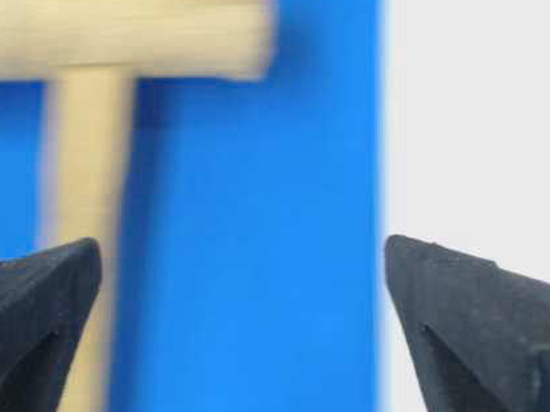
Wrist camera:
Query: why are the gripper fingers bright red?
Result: They aren't red, both fingers are dark grey to black.
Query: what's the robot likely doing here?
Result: It seems to be moving in to grasp the tan T-shaped object, with its fingers open.
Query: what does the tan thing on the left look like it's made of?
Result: It looks like pale wood, though it's too blurry to be certain.
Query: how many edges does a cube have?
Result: 12 edges
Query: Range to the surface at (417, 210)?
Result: approx. 0.296m
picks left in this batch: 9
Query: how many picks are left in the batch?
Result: 9 picks
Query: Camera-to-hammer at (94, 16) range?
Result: approx. 0.289m
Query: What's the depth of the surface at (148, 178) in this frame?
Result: approx. 0.297m
